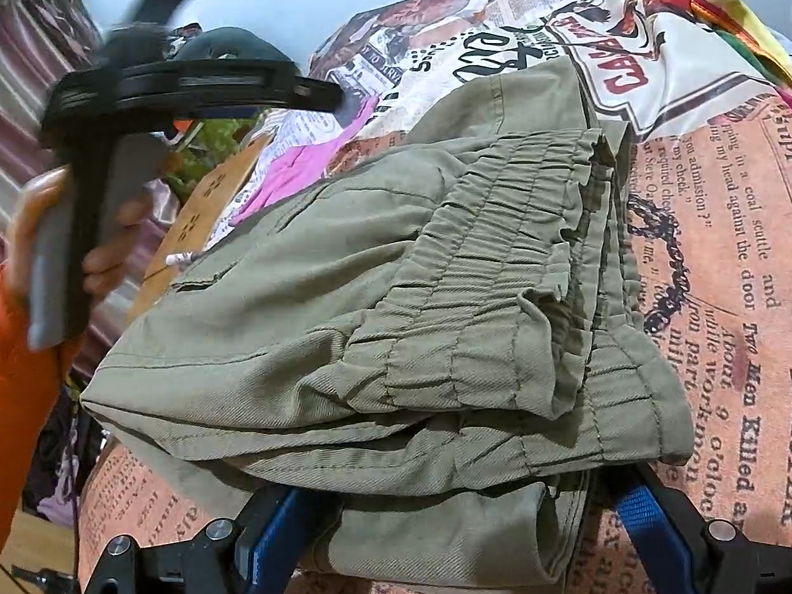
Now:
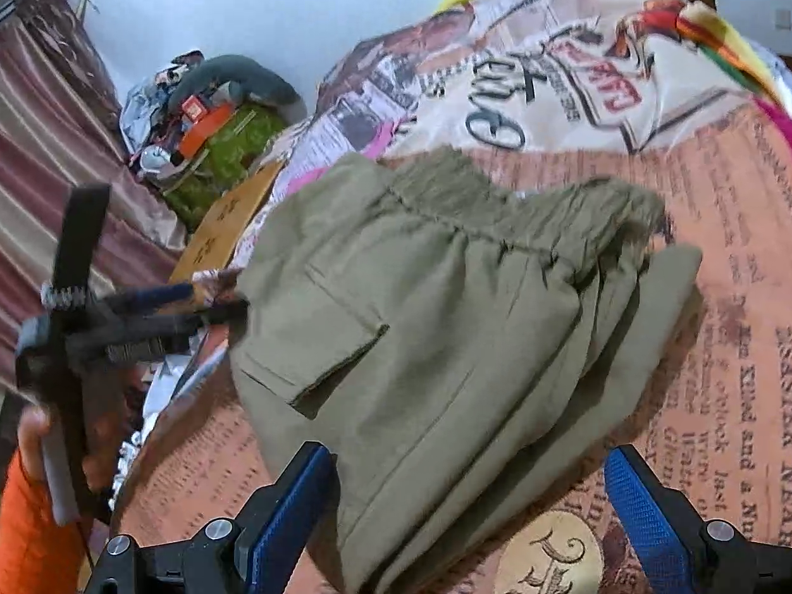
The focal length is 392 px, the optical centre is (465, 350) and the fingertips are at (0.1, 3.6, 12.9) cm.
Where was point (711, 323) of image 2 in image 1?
[714, 358]
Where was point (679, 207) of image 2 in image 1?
[686, 208]
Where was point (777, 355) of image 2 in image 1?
[788, 405]
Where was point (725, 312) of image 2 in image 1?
[733, 346]
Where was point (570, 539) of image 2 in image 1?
out of view
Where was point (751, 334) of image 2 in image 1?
[760, 376]
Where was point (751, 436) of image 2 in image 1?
[745, 510]
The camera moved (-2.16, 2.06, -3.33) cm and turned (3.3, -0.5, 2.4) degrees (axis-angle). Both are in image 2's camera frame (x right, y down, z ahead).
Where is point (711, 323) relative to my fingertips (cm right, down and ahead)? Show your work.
Match in image 1: (714, 358)
Lens distortion: too large to triangulate
Depth by eye ≈ 16.9 cm
Right of the camera ≈ 12.4 cm
Down from the camera ≈ -1.3 cm
From the fingertips = (right, down, depth) − fingertips = (12.4, -1.3, 16.9) − (0.1, 3.6, 12.9) = (12.3, -4.9, 4.0) cm
If I closed now, would that point be between the fingertips? no
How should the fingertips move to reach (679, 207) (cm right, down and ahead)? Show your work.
Match in image 1: (686, 208)
Lens distortion: too large to triangulate
Depth by eye ≈ 23.6 cm
Right of the camera ≈ 15.3 cm
Down from the camera ≈ -10.2 cm
From the fingertips = (right, down, depth) − fingertips = (15.3, -10.2, 23.6) − (0.1, 3.6, 12.9) = (15.2, -13.8, 10.7) cm
If I closed now, would that point be between the fingertips? no
